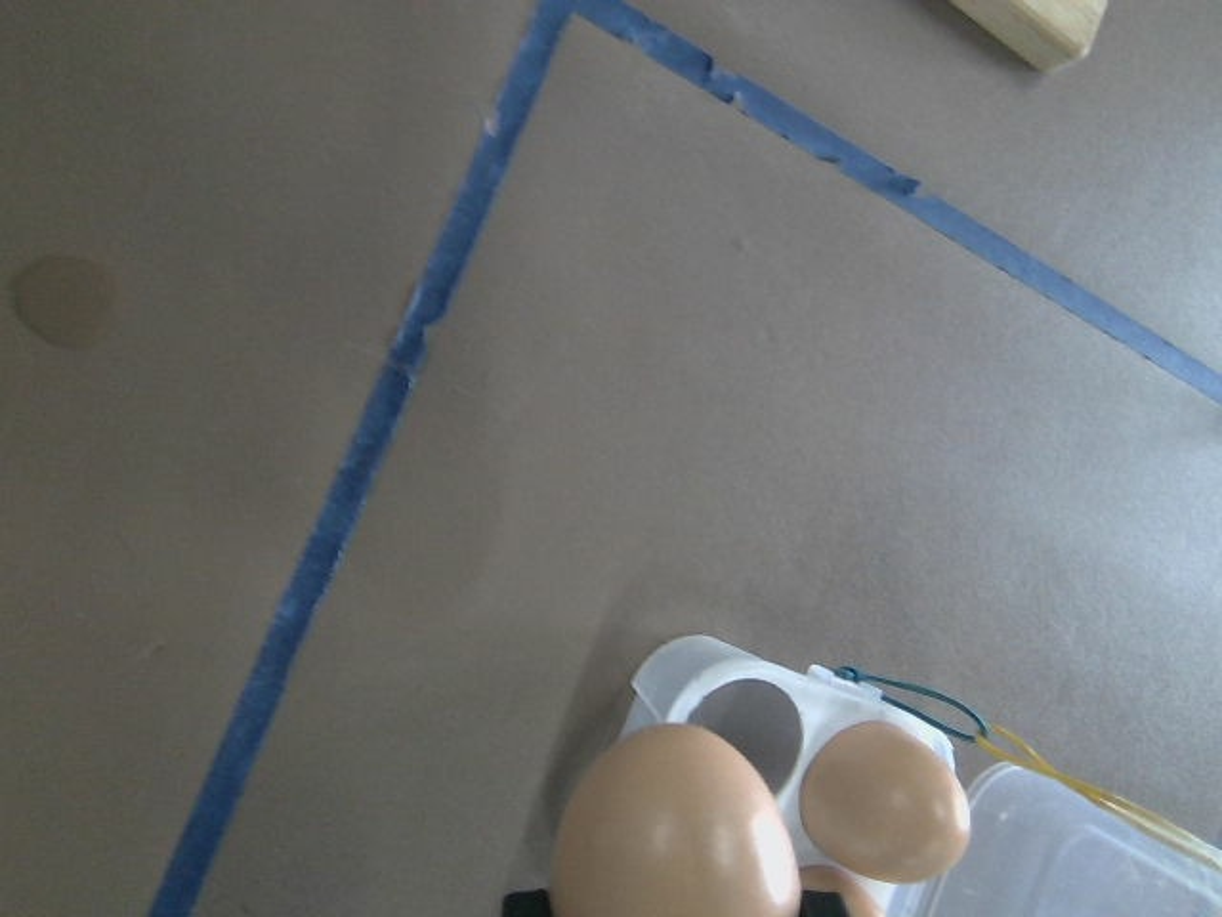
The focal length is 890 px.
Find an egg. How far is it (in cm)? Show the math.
Position in the image: (673, 830)
Opposite edges: (562, 820), (781, 820)
Apparent span = 781 - 562 = 219 px
Physical span ~ 4.2 cm
Distance from the camera = focal length * physical span / apparent span = 890 * 4.2 / 219 = 17.1 cm
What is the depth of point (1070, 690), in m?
0.34
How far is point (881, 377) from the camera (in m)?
0.30
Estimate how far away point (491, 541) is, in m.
0.25
